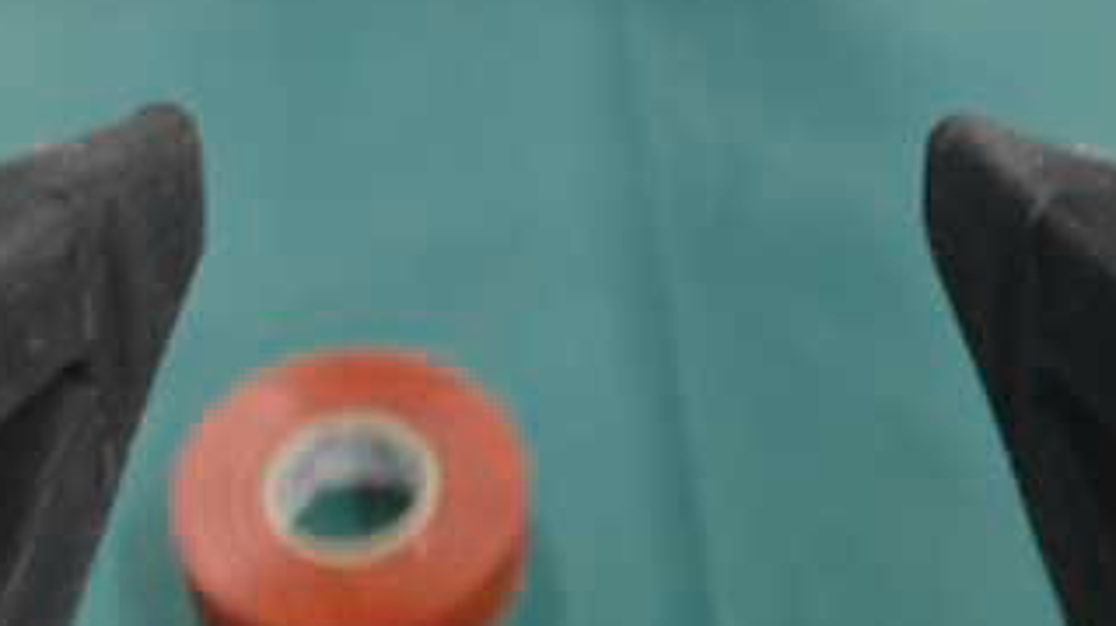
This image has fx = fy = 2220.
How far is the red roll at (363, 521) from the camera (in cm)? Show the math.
Real size ≈ 7.5 cm
Endpoints: (173, 521), (526, 521)
Apparent size = 526 - 173 = 353 px
Depth = focal length * real size / apparent size = 2220 * 7.5 / 353 = 47.2 cm
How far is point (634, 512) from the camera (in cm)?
49.5
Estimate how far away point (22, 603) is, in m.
0.13
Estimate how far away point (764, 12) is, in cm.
62.5
